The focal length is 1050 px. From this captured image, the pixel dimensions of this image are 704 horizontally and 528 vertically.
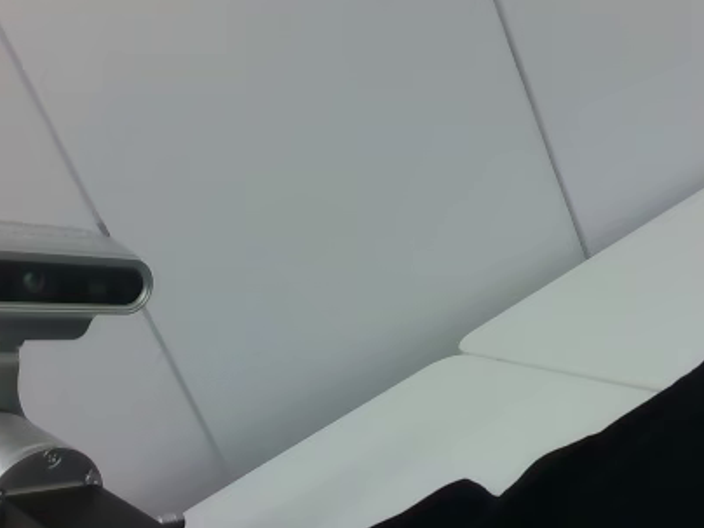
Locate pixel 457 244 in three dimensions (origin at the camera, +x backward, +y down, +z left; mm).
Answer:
(-971, -18, -97)

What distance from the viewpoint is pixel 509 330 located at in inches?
35.72

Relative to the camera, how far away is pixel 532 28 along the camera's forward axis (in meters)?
0.974

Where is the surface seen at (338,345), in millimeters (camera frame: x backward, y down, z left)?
(-944, 74, 12)

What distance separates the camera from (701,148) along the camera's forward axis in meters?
1.057

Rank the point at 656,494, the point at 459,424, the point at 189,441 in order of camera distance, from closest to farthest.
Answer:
the point at 656,494, the point at 459,424, the point at 189,441

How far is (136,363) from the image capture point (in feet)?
2.916

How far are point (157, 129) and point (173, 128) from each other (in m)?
0.013

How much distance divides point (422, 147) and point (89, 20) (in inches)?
11.80

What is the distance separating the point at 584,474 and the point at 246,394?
0.383 m

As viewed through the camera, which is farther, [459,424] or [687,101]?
[687,101]

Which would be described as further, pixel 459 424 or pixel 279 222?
pixel 279 222

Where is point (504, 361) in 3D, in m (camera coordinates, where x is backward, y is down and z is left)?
(-0.844, 0.079, -0.123)

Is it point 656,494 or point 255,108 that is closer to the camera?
point 656,494

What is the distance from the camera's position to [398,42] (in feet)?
3.049

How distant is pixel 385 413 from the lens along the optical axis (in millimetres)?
849

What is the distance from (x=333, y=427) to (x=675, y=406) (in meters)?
0.312

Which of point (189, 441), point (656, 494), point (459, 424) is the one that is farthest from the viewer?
point (189, 441)

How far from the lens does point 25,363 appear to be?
0.861 metres

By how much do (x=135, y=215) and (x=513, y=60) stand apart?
0.368 meters

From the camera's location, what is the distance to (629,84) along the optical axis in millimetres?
1017

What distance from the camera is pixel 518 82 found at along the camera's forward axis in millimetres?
975

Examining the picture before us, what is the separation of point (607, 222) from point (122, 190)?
18.19 inches
